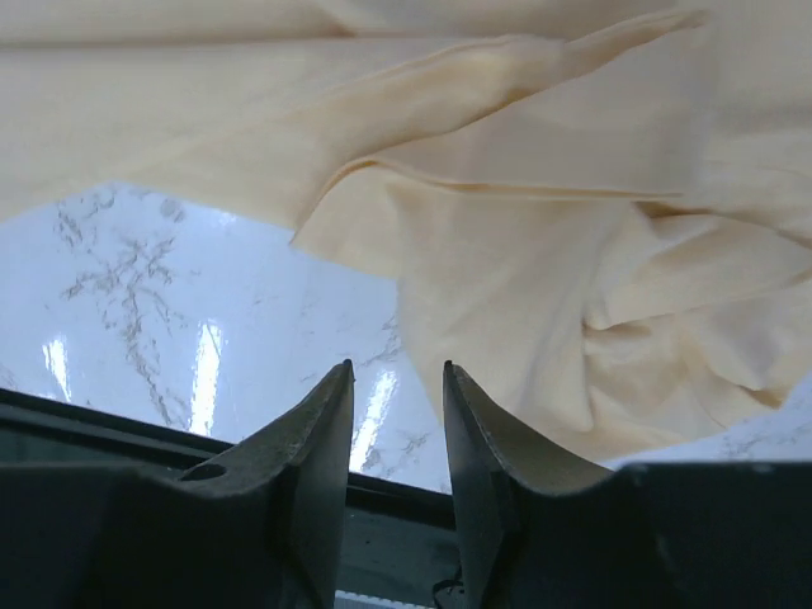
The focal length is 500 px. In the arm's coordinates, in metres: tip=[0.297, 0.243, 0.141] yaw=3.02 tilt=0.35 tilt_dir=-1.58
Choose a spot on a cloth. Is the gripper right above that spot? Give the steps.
Cloth: pixel (517, 111)
Where the gripper would land: (407, 229)
Error right in the image ≈ 0.049 m
Error up in the image ≈ 0.057 m
Image right, in the arm's axes = (cos(yaw), sin(yaw)) = (cos(3.02), sin(3.02)) = (-0.993, 0.121)
Image up, in the arm's axes = (-sin(yaw), cos(yaw)) = (-0.121, -0.993)
Move = error right × image right + error up × image up = 0.049 × (-0.993, 0.121) + 0.057 × (-0.121, -0.993) = (-0.056, -0.051) m
Goal = tip + move = (0.297, 0.243) + (-0.056, -0.051) = (0.241, 0.192) m
Distance to move = √((-0.056)² + (-0.051)²) = 0.076 m
Lined up (within 0.02 m)? 0.076 ≥ 0.02, so no
